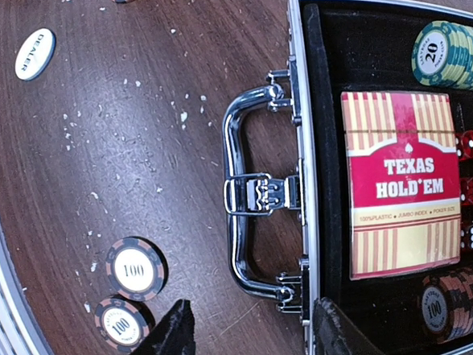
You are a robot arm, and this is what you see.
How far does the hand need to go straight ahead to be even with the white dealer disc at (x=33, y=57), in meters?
0.124 m.
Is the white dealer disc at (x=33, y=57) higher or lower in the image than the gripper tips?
Higher.
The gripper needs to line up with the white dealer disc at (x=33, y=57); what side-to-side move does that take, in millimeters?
Left: 181 mm.
